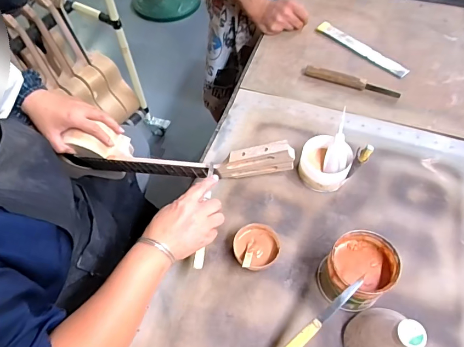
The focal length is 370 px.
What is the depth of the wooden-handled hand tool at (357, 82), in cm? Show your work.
Opposite edges: (303, 68), (401, 94)
True size across the view ≈ 20.9 cm
Size in pixels = √((401 - 303)² + (94 - 68)²) = 101 px
Distance from the camera = focal length · true size / size in pixels = 370 · 20.9 / 101 = 76.6 cm
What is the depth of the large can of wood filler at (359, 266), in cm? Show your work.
Opposite edges: (379, 234), (329, 301)
True size across the view ≈ 11.7 cm
Size in pixels = √((379 - 329)² + (301 - 234)²) = 84 px
Distance from the camera = focal length · true size / size in pixels = 370 · 11.7 / 84 = 51.5 cm
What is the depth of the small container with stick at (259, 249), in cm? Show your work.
Opposite edges: (232, 247), (280, 247)
True size across the view ≈ 7.2 cm
Size in pixels = 280 - 232 = 48 px
Distance from the camera = focal length · true size / size in pixels = 370 · 7.2 / 48 = 55.5 cm
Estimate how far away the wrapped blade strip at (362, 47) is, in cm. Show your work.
Opposite edges: (319, 25), (406, 75)
True size across the view ≈ 22.8 cm
Size in pixels = √((406 - 319)² + (75 - 25)²) = 100 px
Distance from the camera = focal length · true size / size in pixels = 370 · 22.8 / 100 = 84.4 cm
